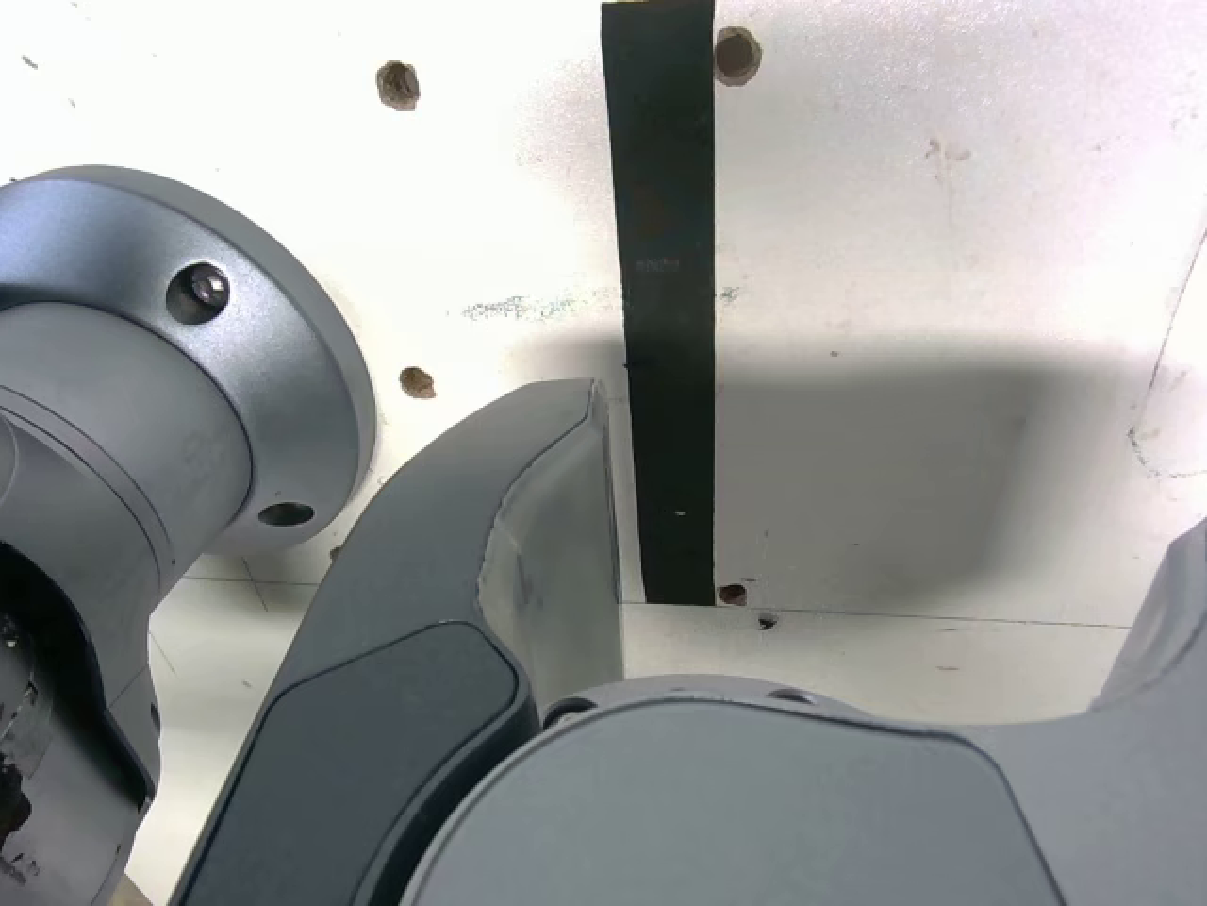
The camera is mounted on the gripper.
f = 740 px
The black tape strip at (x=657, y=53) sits 5.3 inches from the camera.
